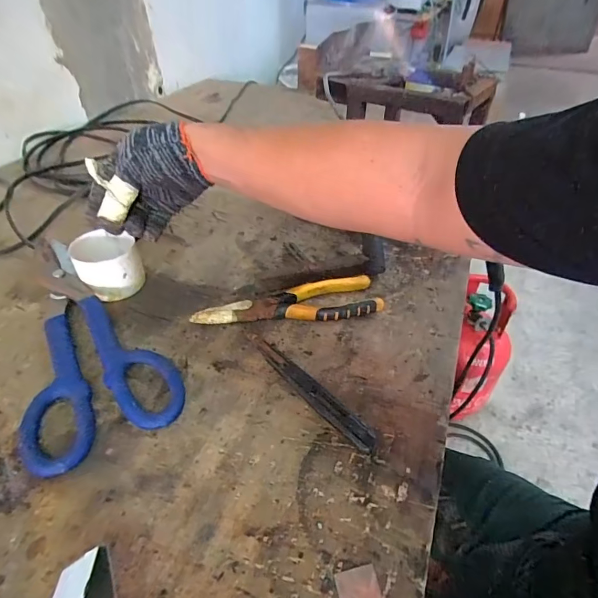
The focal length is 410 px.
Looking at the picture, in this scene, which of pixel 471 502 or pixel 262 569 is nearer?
pixel 262 569

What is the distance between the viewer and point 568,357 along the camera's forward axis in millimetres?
1366

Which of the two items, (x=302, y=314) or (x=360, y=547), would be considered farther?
(x=302, y=314)

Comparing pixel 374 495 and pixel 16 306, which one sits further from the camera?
pixel 16 306

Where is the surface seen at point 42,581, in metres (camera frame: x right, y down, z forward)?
(-0.155, 0.171, 0.247)

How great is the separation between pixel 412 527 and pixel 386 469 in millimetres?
42

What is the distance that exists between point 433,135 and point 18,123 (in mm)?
761

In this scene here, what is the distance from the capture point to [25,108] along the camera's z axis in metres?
0.740

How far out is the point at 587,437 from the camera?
1184 mm

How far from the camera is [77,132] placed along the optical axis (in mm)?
776

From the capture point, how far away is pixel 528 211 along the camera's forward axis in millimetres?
249

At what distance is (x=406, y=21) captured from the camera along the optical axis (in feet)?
6.909

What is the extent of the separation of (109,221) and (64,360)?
0.140 meters

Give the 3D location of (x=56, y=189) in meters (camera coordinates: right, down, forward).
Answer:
(-0.368, -0.167, 0.625)

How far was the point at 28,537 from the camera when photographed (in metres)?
0.265

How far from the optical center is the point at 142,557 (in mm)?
257

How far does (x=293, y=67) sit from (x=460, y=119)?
1088 mm

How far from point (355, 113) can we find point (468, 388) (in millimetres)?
793

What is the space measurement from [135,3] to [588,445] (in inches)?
63.96

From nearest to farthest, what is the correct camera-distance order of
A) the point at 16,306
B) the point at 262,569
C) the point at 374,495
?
the point at 262,569
the point at 374,495
the point at 16,306

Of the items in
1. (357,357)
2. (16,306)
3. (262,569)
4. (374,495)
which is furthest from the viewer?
(16,306)

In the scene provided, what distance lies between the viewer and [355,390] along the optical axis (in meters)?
0.356

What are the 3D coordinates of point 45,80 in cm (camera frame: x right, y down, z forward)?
(-46.8, -40.5, 76.3)
